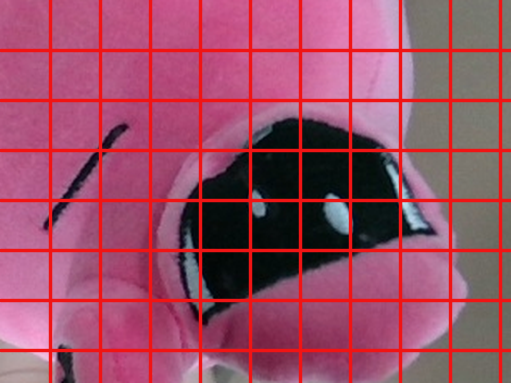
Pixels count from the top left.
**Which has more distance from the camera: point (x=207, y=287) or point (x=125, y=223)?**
Point (x=125, y=223).

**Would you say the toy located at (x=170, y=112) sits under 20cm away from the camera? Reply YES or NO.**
YES.

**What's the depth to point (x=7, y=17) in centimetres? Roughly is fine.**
Approx. 18cm.

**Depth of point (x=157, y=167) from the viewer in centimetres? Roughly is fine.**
Approx. 16cm.

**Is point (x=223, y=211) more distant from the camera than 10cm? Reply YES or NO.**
YES.

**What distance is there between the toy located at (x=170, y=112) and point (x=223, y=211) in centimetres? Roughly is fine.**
Approx. 4cm.

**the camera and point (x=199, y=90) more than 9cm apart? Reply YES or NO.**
YES.

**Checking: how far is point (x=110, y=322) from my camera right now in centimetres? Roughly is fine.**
Approx. 15cm.

